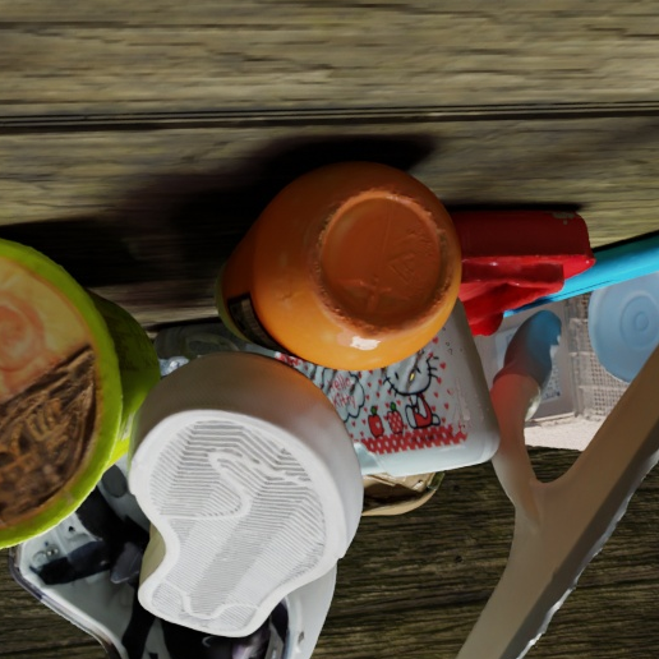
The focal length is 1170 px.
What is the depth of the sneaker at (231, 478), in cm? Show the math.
Edge pixels: (244, 352), (244, 635)
Real size across the line of sight ≈ 11.7 cm
Apparent size = 635 − 352 = 283 px
Distance = focal length × real size / apparent size = 1170 × 11.7 / 283 = 48.4 cm
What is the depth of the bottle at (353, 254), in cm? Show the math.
Edge pixels: (217, 284), (460, 284)
Real size across the line of sight ≈ 8.7 cm
Apparent size = 460 − 217 = 243 px
Distance = focal length × real size / apparent size = 1170 × 8.7 / 243 = 41.9 cm
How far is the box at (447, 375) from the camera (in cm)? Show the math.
Edge pixels: (349, 431), (587, 240)
Real size across the line of sight ≈ 13.9 cm
Apparent size = √((587 − 349)² + (431 − 240)²) = 305 px
Distance = focal length × real size / apparent size = 1170 × 13.9 / 305 = 53.3 cm
